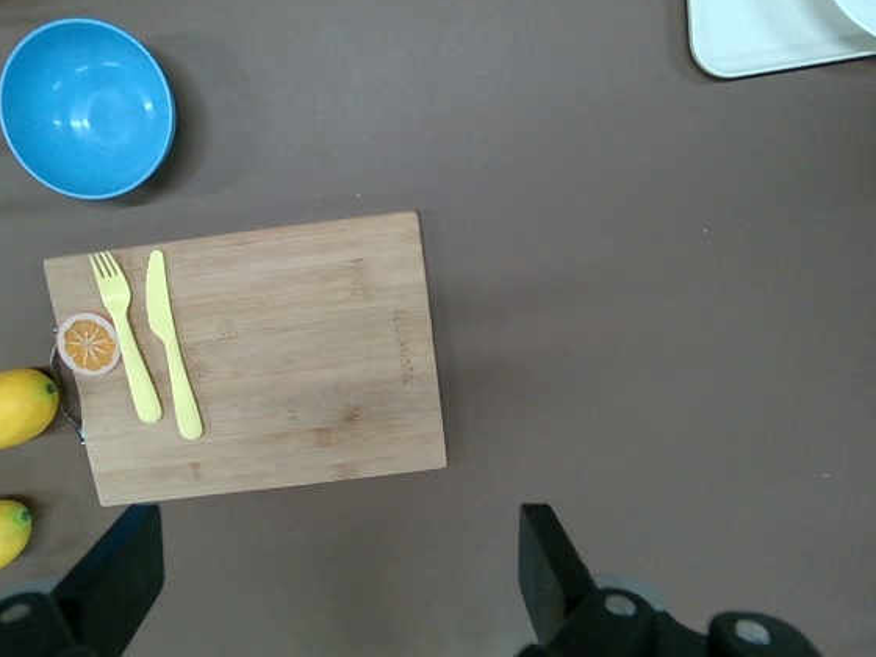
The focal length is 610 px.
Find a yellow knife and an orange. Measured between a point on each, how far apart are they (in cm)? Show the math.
Yellow knife: at (158, 297), depth ≈ 53.1 cm
Orange: at (88, 348), depth ≈ 53.7 cm
Gap across the image ≈ 7.9 cm
Depth gap = 53.7 − 53.1 = 0.6 cm
Straight-line distance = √(gap across the image² + depth gap²) = √(7.9² + 0.6²) = 7.9 cm
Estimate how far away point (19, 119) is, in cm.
47.6
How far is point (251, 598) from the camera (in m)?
0.599
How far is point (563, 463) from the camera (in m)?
0.571
